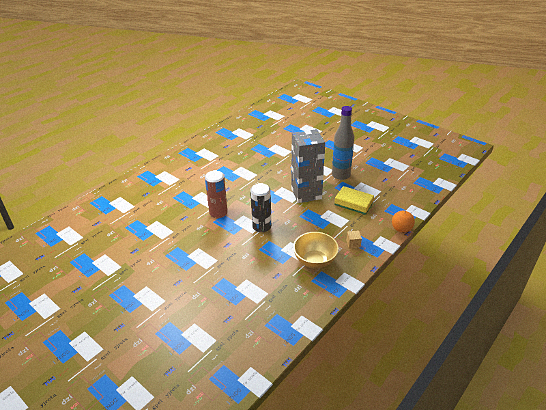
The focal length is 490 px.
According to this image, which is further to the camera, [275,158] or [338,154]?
[275,158]

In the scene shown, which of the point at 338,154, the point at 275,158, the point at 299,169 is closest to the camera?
the point at 299,169

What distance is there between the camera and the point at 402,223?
1.31 meters

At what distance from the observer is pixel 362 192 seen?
56.49 inches

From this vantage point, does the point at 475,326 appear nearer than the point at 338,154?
Yes

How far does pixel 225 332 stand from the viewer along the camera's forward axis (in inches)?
43.16

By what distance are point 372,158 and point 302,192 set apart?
333mm

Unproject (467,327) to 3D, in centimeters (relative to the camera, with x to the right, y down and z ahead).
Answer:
(37.1, 23.4, 93.8)

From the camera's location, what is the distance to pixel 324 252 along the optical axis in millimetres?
1276

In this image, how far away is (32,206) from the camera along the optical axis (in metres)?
2.41

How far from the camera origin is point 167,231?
1.36 meters

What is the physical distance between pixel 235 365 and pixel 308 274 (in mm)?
306

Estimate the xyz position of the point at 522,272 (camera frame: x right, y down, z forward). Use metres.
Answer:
(0.738, 0.199, 1.455)

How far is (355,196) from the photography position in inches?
55.92

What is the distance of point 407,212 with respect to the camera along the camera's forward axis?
1321mm

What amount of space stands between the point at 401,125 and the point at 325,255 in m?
0.74

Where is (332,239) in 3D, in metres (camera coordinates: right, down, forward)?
(0.151, 0.088, 1.260)

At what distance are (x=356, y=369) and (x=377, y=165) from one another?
0.70m

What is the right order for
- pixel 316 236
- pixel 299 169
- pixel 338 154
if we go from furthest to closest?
pixel 338 154, pixel 299 169, pixel 316 236

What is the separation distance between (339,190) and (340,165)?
0.08 m

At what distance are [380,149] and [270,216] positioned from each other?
0.54 m

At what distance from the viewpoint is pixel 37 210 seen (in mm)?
2393

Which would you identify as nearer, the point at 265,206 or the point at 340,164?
the point at 265,206
